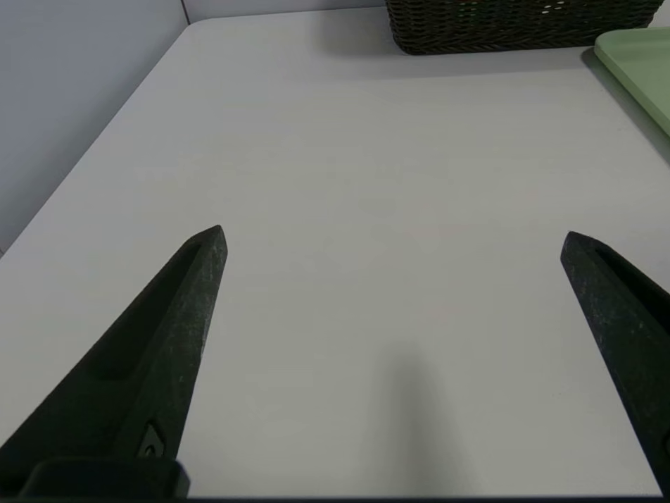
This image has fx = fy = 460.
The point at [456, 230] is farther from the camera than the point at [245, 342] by 4.0cm.
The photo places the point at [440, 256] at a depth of 24.2cm.
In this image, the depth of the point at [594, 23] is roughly 39.8cm.
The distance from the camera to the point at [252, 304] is 23.2cm.
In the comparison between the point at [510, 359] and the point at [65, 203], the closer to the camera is the point at [510, 359].
